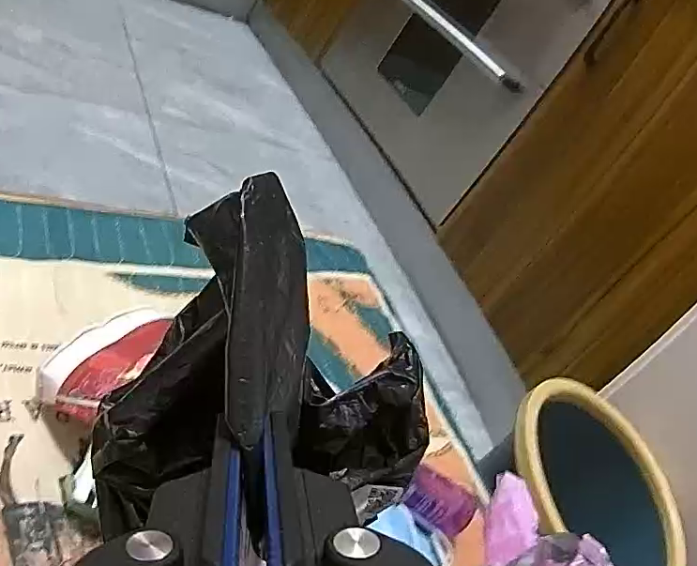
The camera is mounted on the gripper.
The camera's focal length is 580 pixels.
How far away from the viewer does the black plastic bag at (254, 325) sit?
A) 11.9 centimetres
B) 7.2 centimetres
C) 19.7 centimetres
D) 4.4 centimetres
A) 11.9 centimetres
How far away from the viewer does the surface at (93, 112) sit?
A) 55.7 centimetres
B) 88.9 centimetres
B) 88.9 centimetres
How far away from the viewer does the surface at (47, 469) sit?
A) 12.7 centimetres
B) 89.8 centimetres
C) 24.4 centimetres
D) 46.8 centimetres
C) 24.4 centimetres
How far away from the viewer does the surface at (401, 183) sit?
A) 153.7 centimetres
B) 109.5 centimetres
B) 109.5 centimetres
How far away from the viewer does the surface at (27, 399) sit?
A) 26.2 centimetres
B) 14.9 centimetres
A) 26.2 centimetres
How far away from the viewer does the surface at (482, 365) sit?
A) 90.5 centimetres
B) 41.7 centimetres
A) 90.5 centimetres
